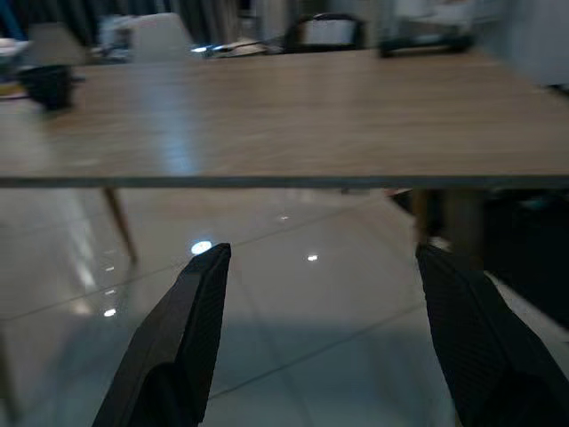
What distance is the point at x=32, y=76 from the camera at? Report lengths in mm. Just the number.
702
Find out if the point at x=267, y=390 is farther than 400 mm from the camera
Return a boolean.
True
From where this photo was taken, how far away is the point at x=340, y=151? Report lengths in mm. Just the number.
450
Find the distance between the point at x=538, y=360 and the camera. Report lengths in mm. Just the number.
66
How far is it from the point at x=232, y=149 over to the point at x=102, y=81? Report lengths in mm. Just the number.
577
